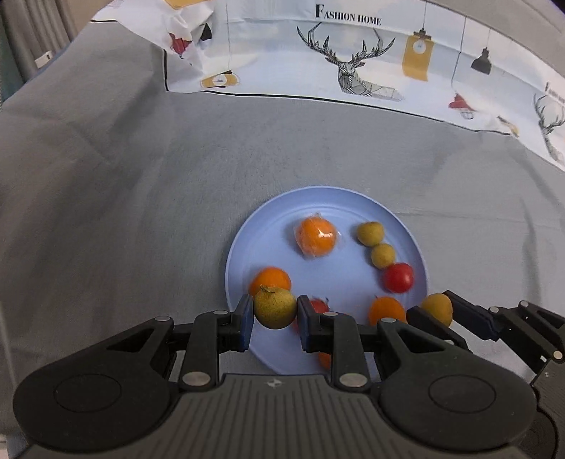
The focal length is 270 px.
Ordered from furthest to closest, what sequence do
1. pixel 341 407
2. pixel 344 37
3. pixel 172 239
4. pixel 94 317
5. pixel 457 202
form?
1. pixel 344 37
2. pixel 457 202
3. pixel 172 239
4. pixel 94 317
5. pixel 341 407

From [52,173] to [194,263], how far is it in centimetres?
16.2

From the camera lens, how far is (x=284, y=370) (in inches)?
7.77

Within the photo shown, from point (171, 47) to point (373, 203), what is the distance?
1.208 ft

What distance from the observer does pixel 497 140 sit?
37.5cm

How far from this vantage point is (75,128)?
17.5 cm

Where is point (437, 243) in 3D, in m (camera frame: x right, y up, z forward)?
(0.186, -0.016, 0.281)

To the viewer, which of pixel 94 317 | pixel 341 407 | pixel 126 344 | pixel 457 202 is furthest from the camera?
pixel 457 202

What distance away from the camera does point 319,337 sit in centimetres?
9.5

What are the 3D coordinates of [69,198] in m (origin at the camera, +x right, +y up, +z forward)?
(-0.180, 0.028, 0.172)

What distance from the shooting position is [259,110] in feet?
1.20

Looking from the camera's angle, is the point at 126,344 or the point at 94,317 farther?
the point at 94,317

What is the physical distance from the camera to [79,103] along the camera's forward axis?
0.592ft

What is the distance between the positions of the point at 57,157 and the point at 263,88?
0.33m

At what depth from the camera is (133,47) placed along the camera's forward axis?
238mm

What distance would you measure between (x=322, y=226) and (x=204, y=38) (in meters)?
0.44

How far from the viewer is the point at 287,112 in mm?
368

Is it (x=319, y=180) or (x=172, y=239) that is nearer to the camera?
(x=172, y=239)

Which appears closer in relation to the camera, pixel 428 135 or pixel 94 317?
pixel 94 317

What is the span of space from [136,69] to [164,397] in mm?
339

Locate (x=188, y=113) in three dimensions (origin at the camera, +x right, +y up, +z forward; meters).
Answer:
(-0.138, 0.172, 0.351)

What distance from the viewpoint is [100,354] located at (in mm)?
59

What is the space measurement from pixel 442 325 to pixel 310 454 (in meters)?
0.14
